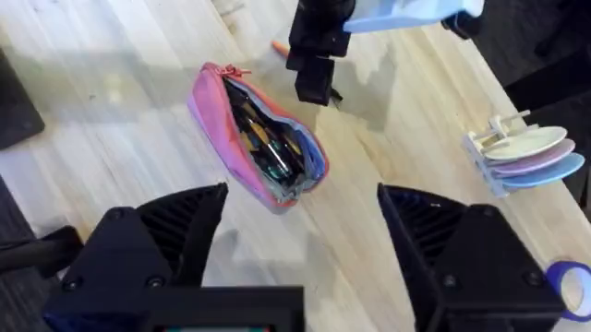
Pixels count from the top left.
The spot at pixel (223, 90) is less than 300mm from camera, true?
nope
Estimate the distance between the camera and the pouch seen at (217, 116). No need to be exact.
426mm
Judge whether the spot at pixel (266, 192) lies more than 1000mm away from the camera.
nope
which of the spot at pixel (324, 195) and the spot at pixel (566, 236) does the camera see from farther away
the spot at pixel (566, 236)
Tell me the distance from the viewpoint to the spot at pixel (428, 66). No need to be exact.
607mm
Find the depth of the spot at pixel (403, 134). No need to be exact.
570mm
